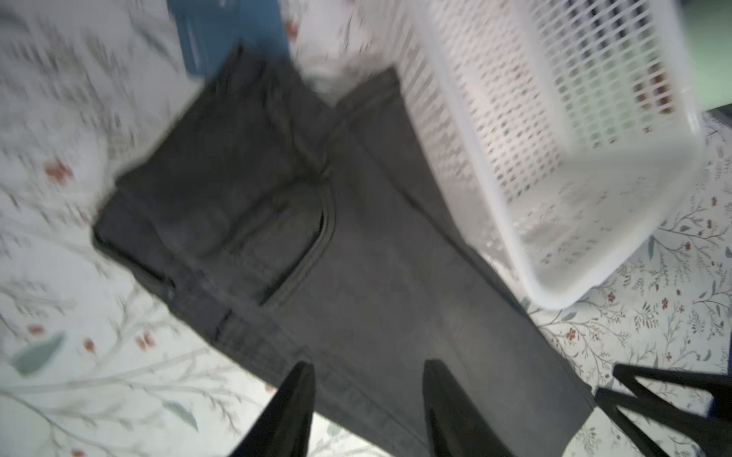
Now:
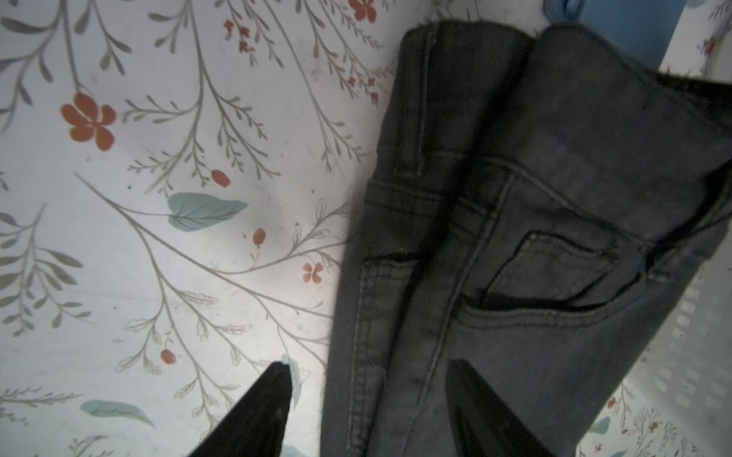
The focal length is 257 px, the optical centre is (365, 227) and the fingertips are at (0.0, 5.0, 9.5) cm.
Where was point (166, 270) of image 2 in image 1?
[41, 404]
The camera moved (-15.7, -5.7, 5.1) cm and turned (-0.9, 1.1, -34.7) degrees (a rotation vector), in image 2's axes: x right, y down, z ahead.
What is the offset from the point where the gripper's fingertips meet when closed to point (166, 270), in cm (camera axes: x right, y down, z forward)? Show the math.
Match in image 1: (41, 404)
Lens distortion: small
With the camera's turn undone = (41, 404) rotated by (0.9, -1.1, 34.7) degrees = (-14, 182)
Shift in x = -14 - 166 = -180 px
Pixels from centre = -14 - 365 = -379 px
Depth = (focal length × move right - pixels from centre × move ahead) / shift = (257 × (-15.7) - (-379) × 5.1) / (-180) = (-4034.9 - (-1932.9)) / (-180) = -2102 / (-180) = 11.7 cm
Right of the camera ≈ -9.1 cm
Down from the camera ≈ 1.8 cm
From the fingertips = (right, down, depth) - fingertips = (-9.1, 1.8, 11.7) - (0.0, 5.0, 9.5) = (-9.1, -3.2, 2.2) cm
If I closed now, would that point be between the fingertips? no
